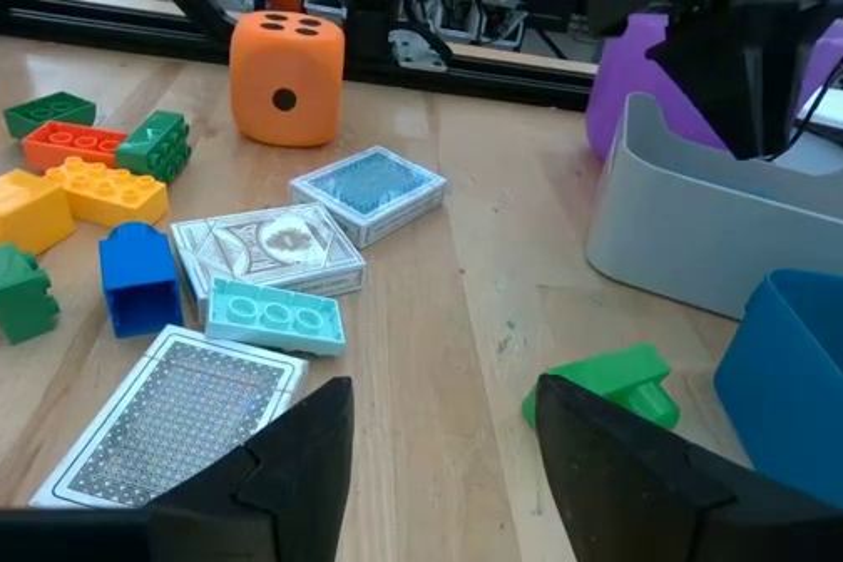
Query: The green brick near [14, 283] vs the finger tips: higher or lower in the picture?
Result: Higher.
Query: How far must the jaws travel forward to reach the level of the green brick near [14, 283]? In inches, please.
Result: About 4.8 in.
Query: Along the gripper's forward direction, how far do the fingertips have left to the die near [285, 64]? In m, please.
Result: About 0.318 m.
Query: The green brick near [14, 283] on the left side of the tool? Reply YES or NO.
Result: YES.
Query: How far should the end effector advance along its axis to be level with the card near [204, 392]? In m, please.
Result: About 0.097 m.
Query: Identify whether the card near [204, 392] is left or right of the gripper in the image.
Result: Left.
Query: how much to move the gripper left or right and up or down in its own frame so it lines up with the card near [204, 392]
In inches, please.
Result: Left: 3.4 in, down: 2.2 in.
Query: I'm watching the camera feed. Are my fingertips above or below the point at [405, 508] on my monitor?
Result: Above.
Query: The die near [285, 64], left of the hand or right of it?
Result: Left.
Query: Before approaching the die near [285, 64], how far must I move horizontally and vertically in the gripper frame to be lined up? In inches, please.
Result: Left: 3.4 in, up: 3.1 in.
